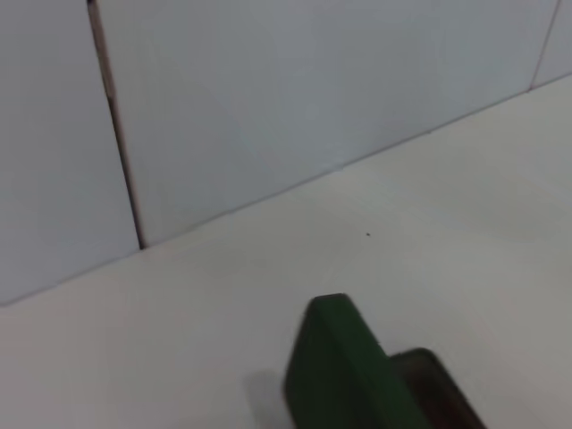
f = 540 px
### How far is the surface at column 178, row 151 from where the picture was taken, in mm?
about 360 mm

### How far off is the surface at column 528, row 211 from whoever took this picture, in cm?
about 43.1 cm

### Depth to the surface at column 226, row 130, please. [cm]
about 37.2 cm

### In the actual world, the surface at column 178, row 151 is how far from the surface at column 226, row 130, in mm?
about 37 mm

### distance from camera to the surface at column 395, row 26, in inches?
about 15.9 in

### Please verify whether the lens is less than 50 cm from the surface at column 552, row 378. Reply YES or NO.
YES

